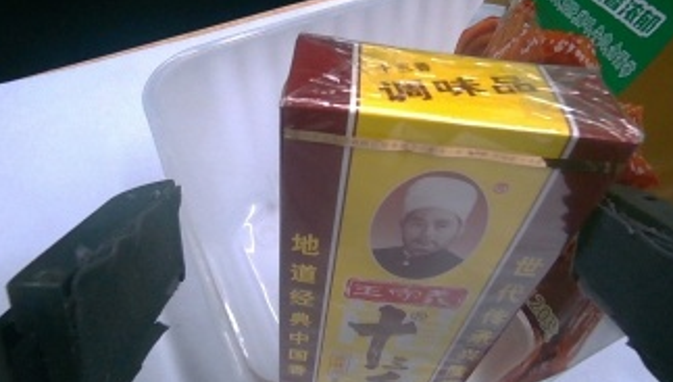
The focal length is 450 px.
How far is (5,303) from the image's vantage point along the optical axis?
0.664ft

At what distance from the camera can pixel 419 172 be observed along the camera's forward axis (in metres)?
0.079

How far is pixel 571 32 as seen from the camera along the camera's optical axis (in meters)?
0.137

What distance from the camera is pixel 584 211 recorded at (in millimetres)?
73

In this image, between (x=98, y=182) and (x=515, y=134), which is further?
(x=98, y=182)

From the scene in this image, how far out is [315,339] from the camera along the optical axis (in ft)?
0.413

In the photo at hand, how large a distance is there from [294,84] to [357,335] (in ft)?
0.248

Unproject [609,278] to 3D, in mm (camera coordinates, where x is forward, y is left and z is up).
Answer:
(80, -48, -15)

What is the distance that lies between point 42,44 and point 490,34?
998mm

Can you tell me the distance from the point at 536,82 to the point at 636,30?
0.060 m

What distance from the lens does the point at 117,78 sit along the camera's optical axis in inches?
12.08

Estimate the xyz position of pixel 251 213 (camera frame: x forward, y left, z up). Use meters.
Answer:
(0.226, 0.042, -0.011)

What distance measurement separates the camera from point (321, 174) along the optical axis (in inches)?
3.18

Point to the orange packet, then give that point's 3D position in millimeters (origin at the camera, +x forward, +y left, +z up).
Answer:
(513, 36), at (166, -66, 58)

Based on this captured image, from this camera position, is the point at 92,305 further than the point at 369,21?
No

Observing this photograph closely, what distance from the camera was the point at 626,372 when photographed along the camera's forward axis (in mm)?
179

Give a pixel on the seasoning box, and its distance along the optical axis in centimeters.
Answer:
[430, 228], 8.9 centimeters

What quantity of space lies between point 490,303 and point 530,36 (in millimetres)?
98

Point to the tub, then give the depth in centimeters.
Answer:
(211,122), 18.3 centimeters

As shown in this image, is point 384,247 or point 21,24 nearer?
point 384,247
